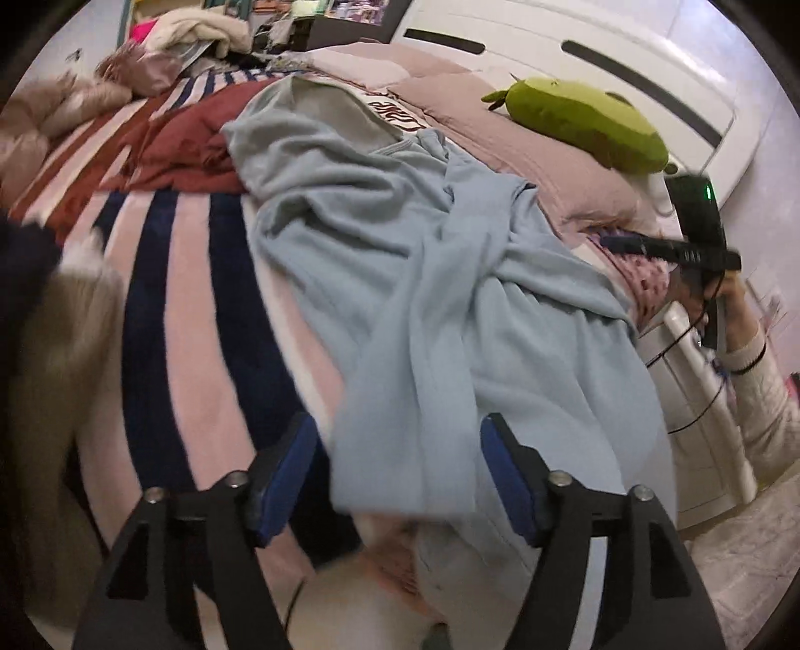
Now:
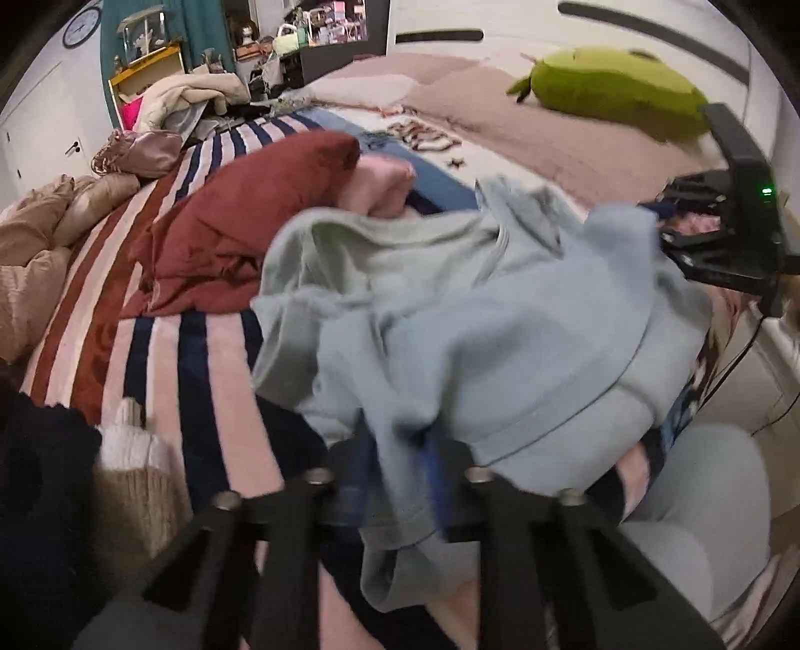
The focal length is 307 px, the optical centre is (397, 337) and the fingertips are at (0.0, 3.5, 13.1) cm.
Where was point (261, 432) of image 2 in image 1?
[207, 275]
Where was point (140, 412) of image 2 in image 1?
[100, 251]
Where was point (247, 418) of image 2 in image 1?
[197, 266]
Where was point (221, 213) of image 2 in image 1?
[221, 117]
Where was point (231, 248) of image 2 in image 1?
[221, 142]
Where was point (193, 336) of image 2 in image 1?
[163, 207]
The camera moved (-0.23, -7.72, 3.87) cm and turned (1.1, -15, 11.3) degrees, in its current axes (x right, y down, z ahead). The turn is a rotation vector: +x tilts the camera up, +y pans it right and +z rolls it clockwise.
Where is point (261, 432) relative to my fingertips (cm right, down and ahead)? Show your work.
Same point in image 1: (207, 275)
Lens distortion: too large to triangulate
Estimated depth ≈ 17.1 cm
Right of the camera ≈ -8.5 cm
Down from the camera ≈ 5.9 cm
Offset = (right, down, depth) - fingertips = (-8.5, 5.9, 17.1) - (0.0, 3.5, 13.1) = (-8.5, 2.4, 4.0) cm
Would the fingertips close on that exact spot? no
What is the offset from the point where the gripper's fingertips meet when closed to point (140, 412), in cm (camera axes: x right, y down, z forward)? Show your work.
Same point in image 1: (100, 251)
Lens distortion: too large to triangulate
Estimated depth ≈ 16.4 cm
Right of the camera ≈ -19.4 cm
Down from the camera ≈ 5.6 cm
Offset = (right, down, depth) - fingertips = (-19.4, 5.6, 16.4) - (0.0, 3.5, 13.1) = (-19.4, 2.1, 3.3) cm
Would the fingertips close on that exact spot? no
